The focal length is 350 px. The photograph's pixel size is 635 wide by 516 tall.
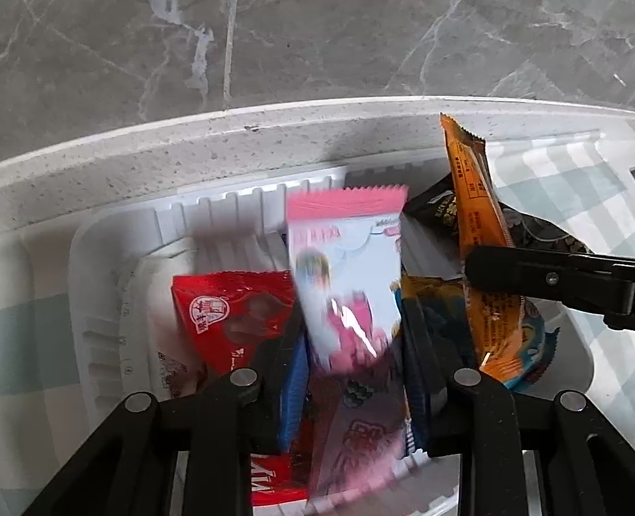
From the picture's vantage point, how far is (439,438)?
0.066 metres

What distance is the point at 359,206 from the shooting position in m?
0.111

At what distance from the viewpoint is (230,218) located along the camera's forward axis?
227mm

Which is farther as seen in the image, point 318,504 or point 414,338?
point 318,504

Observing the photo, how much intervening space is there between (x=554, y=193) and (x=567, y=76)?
0.143 metres

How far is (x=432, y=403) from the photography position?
7.2 cm

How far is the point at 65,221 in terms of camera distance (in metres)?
0.198

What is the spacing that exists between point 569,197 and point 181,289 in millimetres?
423

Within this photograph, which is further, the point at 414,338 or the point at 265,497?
the point at 265,497

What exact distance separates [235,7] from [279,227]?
0.147m

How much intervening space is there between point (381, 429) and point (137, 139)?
19.7 centimetres

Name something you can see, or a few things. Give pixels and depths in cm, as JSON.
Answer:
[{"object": "white ribbed plastic basket", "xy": [101, 254], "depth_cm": 19.0}, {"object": "pink-and-white foil snack packet", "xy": [345, 266], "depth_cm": 10.8}]

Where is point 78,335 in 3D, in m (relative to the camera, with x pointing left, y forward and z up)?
(0.129, 0.157, -0.044)

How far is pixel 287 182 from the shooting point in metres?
0.232

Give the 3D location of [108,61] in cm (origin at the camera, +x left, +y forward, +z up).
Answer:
(11.3, 14.1, 9.8)

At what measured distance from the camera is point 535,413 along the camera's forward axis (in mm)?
65

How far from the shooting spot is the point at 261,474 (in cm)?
13.1

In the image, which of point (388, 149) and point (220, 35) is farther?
point (388, 149)
